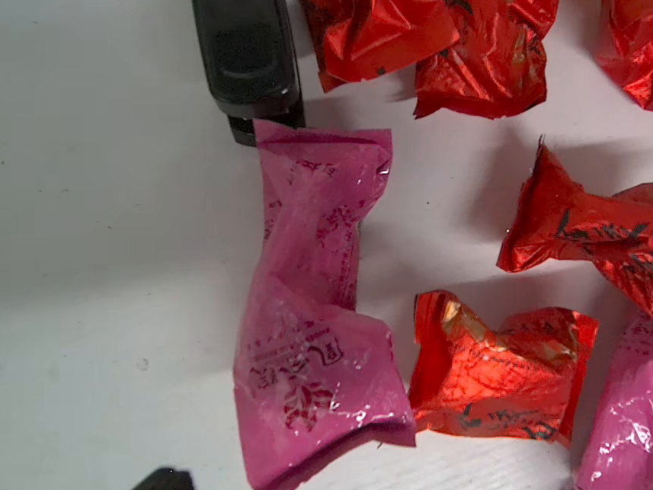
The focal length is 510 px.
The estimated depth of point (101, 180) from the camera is nine inches.
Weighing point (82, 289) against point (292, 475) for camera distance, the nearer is point (292, 475).
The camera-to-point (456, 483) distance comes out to nine inches.
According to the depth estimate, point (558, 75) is nine inches from the camera.
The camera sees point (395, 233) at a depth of nine inches.
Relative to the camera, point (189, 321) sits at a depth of nine inches.
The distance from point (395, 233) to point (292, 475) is four inches.
